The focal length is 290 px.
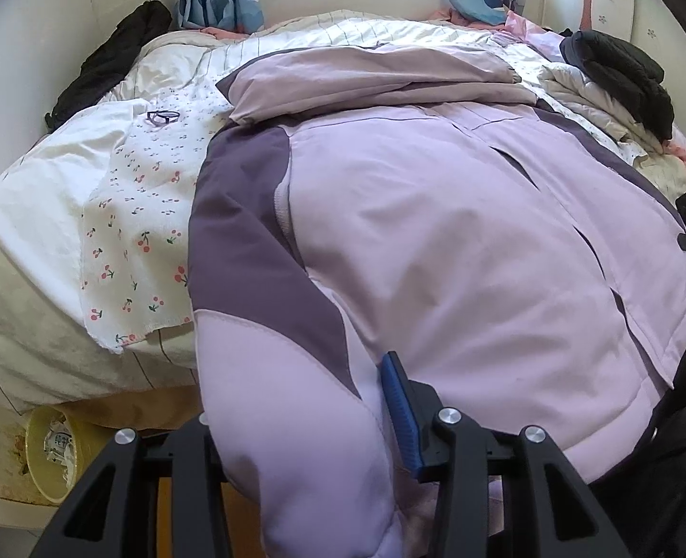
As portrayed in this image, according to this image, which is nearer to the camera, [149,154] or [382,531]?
[382,531]

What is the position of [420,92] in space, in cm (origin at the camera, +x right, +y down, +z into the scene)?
(9.2, -21.7, 29.0)

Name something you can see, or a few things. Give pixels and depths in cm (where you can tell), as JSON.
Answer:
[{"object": "large lilac padded jacket", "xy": [447, 237], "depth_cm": 13.5}, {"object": "yellow bin", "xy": [53, 452]}, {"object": "cherry-print cloth", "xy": [141, 223], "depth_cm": 21.2}, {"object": "white quilt", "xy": [41, 237]}]

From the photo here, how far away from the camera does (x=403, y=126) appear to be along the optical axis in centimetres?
22.1

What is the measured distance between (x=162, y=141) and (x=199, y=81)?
1.290 feet

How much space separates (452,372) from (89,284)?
281 mm

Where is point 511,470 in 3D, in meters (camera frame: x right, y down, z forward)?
(0.049, 0.054, 0.062)

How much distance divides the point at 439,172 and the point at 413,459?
0.155 metres

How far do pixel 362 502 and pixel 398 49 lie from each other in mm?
426

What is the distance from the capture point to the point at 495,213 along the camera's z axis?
0.141m

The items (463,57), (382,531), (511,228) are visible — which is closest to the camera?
(382,531)

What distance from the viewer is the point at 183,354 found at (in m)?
0.210

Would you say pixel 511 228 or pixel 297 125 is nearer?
pixel 511 228

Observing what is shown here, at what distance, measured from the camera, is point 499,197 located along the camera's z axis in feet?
0.500

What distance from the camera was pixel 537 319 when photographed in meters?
0.111

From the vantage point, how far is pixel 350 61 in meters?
0.282

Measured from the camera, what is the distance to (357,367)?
102mm

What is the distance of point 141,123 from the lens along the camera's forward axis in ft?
1.350
